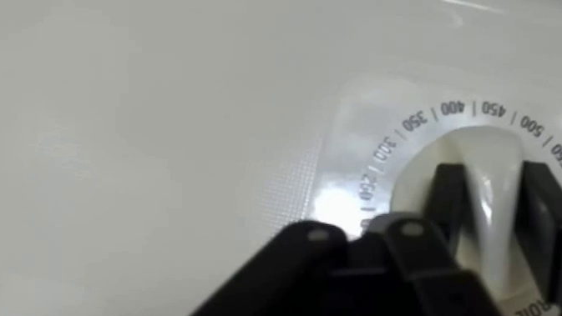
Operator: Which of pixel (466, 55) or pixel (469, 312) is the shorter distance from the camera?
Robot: pixel (469, 312)
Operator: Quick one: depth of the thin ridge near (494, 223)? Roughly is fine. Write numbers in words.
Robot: sixteen centimetres
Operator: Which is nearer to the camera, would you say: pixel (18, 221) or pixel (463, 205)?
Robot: pixel (463, 205)
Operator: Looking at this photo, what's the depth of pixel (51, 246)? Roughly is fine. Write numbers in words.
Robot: nineteen centimetres
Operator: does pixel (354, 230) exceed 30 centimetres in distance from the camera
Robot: no
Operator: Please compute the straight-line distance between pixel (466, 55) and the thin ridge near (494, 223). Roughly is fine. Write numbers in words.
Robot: six centimetres
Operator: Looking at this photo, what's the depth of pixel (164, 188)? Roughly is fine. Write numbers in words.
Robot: nineteen centimetres
